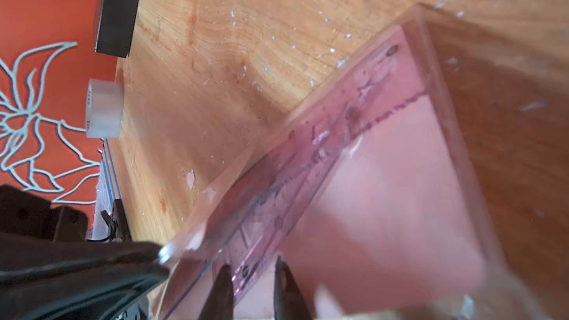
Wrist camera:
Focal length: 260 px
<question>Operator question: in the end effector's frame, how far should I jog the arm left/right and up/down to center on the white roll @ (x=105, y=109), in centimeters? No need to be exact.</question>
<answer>25 cm to the left and 8 cm down.</answer>
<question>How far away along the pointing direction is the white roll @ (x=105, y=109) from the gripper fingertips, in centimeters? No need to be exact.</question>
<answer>33 cm.</answer>
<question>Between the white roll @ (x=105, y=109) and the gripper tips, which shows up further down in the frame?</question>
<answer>The gripper tips.</answer>
